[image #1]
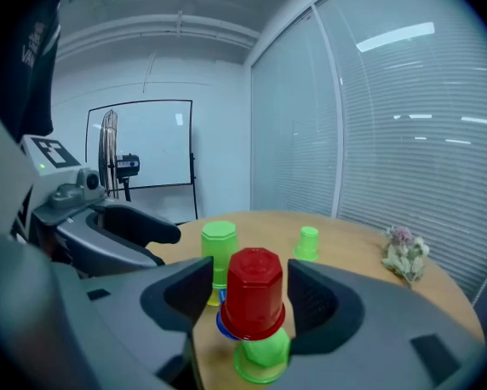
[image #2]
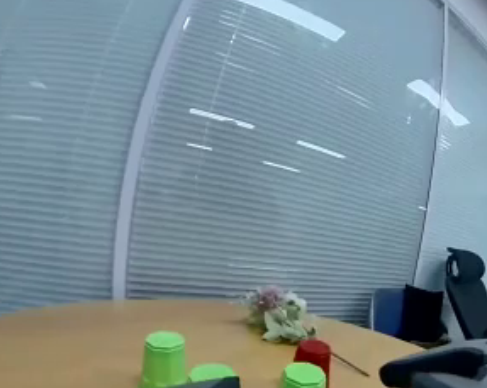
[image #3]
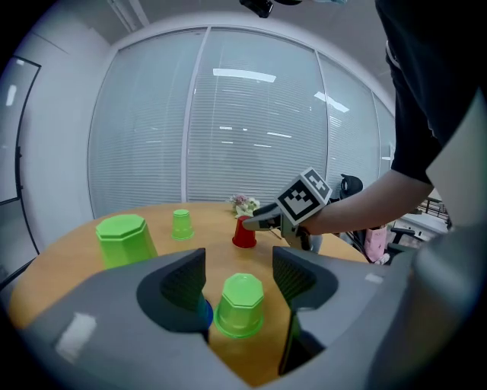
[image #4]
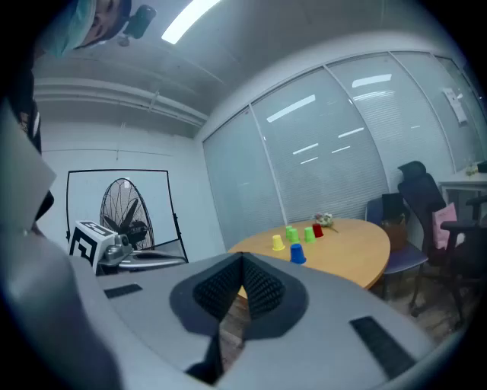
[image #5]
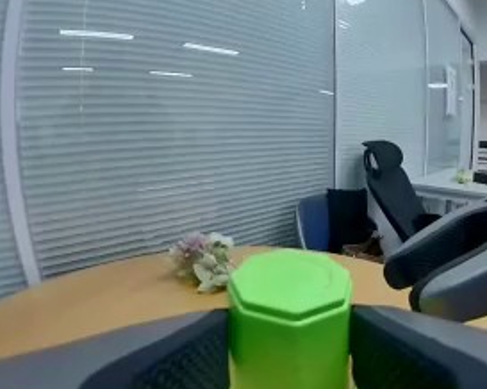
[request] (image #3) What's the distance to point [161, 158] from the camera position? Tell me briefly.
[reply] Point [161, 158] has a depth from the camera of 0.670 meters.
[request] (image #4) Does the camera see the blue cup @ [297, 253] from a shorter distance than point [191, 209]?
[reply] Yes
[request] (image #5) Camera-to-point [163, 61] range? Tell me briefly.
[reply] Point [163, 61] lies at roughly 0.696 meters from the camera.
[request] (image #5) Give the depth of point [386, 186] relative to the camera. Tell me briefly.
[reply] From the lens, point [386, 186] is about 1.033 meters away.
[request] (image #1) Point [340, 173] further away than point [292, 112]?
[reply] No
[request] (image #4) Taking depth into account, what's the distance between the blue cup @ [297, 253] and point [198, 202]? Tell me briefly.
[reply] The straight-line distance between the blue cup @ [297, 253] and point [198, 202] is 1.711 meters.
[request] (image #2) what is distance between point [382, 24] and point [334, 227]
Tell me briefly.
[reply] Point [334, 227] lies at a distance from point [382, 24] of about 0.919 meters.
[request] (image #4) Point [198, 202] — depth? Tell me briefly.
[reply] Point [198, 202] has a depth from the camera of 1.828 meters.
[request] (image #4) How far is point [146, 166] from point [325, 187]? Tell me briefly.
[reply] A string stretched from point [146, 166] to point [325, 187] would measure 2.327 meters.
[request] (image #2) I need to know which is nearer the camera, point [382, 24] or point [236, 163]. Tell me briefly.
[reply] Of point [382, 24] and point [236, 163], nearest the camera position is point [236, 163].
